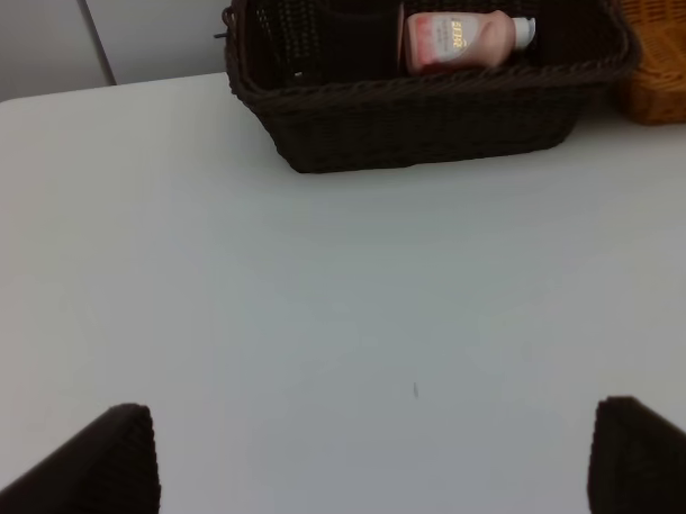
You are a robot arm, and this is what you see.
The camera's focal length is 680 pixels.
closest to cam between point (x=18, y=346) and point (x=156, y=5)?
point (x=18, y=346)

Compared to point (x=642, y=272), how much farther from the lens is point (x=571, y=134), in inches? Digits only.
3.2

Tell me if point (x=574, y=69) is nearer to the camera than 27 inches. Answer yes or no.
Yes

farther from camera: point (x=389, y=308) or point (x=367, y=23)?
point (x=367, y=23)

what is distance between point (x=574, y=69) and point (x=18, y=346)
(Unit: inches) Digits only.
13.9

